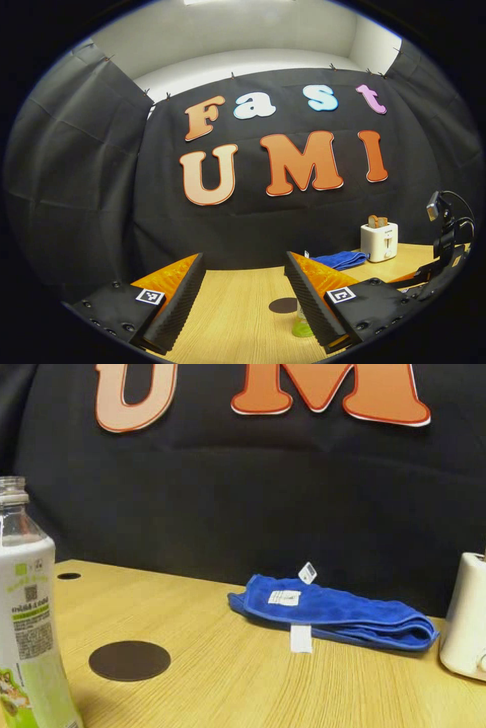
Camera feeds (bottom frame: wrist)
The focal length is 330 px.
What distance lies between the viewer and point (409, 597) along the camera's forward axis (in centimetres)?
55.0

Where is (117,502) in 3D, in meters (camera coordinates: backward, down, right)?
(-0.767, -0.132, -0.309)

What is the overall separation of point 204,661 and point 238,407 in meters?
0.545

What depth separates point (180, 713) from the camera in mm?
242

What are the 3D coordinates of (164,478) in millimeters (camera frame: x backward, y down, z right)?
(-704, -178, -173)

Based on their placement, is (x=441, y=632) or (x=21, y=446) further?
(x=21, y=446)

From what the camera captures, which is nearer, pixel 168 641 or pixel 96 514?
pixel 168 641

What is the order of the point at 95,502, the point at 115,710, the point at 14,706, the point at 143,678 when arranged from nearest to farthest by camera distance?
the point at 14,706, the point at 115,710, the point at 143,678, the point at 95,502

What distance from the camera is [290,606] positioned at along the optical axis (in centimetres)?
51.3

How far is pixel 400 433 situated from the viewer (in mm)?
499

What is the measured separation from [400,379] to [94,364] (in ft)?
2.617

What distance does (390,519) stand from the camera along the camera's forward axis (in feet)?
1.776

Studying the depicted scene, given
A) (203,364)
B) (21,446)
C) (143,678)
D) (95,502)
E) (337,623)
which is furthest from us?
(21,446)

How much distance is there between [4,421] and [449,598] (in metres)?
1.333

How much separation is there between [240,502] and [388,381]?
1.326 ft

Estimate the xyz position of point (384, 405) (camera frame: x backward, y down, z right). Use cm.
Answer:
(-49.5, -29.7, 25.4)

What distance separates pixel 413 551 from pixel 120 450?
0.697 m

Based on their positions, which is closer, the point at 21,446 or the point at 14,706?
the point at 14,706

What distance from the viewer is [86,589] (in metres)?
0.588

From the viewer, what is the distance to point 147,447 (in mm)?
709

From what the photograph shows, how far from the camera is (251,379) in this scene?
591 mm

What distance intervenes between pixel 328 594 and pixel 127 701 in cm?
39.4

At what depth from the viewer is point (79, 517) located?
82.8cm
